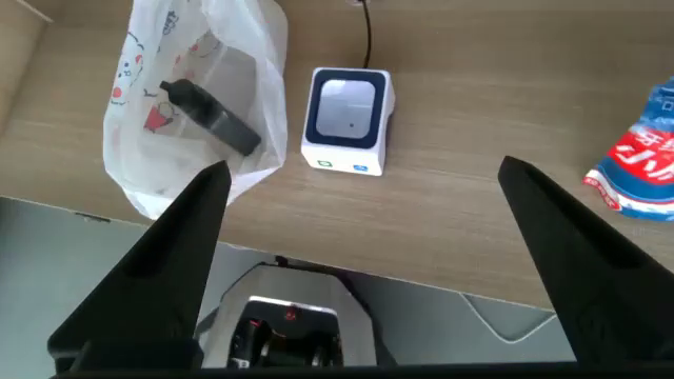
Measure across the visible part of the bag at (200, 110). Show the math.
Actual size ≈ 19.3 cm
Edges: (106, 110), (285, 110)
Size in the image = 285 - 106 = 179 px
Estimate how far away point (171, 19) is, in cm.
46.2
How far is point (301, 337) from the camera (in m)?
0.915
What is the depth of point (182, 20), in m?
0.479
